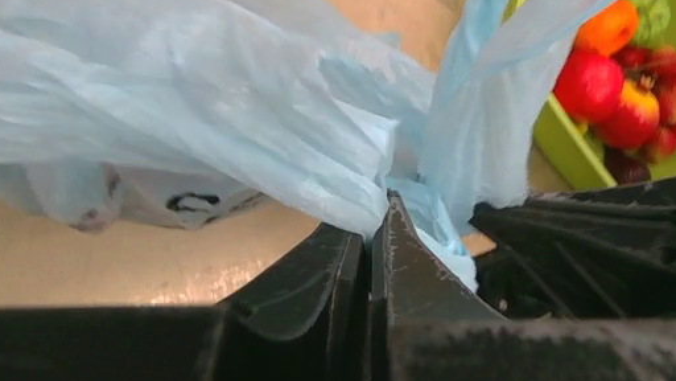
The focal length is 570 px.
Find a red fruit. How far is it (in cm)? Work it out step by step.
Location: (631, 125)
Endpoints: (611, 146), (650, 92)
Apparent size = √((650 − 611)² + (146 − 92)²) = 67 px
True size ≈ 7.2 cm
Distance from the camera = focal length × true size ÷ apparent size = 570 × 7.2 ÷ 67 = 61.3 cm
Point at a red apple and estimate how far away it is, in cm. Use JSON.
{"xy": [662, 144], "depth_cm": 65.0}
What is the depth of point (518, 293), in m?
0.27
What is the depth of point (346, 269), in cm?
9.2
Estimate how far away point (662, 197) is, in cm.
23.0
